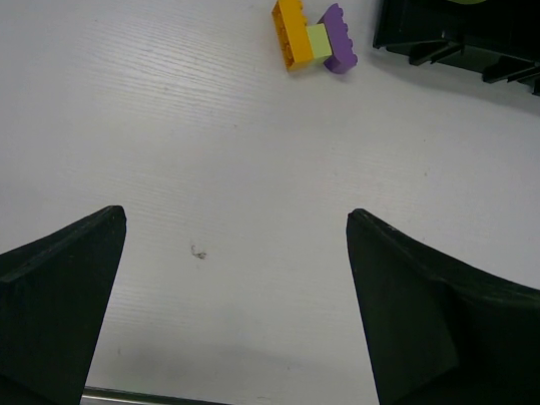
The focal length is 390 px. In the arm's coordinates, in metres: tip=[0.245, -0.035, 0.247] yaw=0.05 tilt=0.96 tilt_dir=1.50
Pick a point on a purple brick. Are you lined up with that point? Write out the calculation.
Purple brick: at (344, 59)
Spot straight below the gripper: (201, 204)
Gap right in the image ≈ 0.131 m
Gap up in the image ≈ 0.140 m
Image right, in the arm's axes = (cos(yaw), sin(yaw)) = (cos(0.05), sin(0.05)) = (0.999, 0.050)
Image up, in the arm's axes = (-sin(yaw), cos(yaw)) = (-0.050, 0.999)
Move = gap right × image right + gap up × image up = 0.131 × (0.999, 0.050) + 0.140 × (-0.050, 0.999) = (0.124, 0.146) m
Goal = tip + move = (0.245, -0.035) + (0.124, 0.146) = (0.369, 0.111) m
Distance to move = √(0.124² + 0.146²) = 0.192 m
Lined up (within 0.02 m)? 0.192 ≥ 0.02, so no
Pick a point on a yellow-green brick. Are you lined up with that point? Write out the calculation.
Yellow-green brick: at (319, 41)
Spot straight below the gripper: (201, 204)
Gap right in the image ≈ 0.107 m
Gap up in the image ≈ 0.155 m
Image right, in the arm's axes = (cos(yaw), sin(yaw)) = (cos(0.05), sin(0.05)) = (0.999, 0.050)
Image up, in the arm's axes = (-sin(yaw), cos(yaw)) = (-0.050, 0.999)
Move = gap right × image right + gap up × image up = 0.107 × (0.999, 0.050) + 0.155 × (-0.050, 0.999) = (0.099, 0.160) m
Goal = tip + move = (0.245, -0.035) + (0.099, 0.160) = (0.344, 0.125) m
Distance to move = √(0.099² + 0.160²) = 0.188 m
Lined up (within 0.02 m)? 0.188 ≥ 0.02, so no
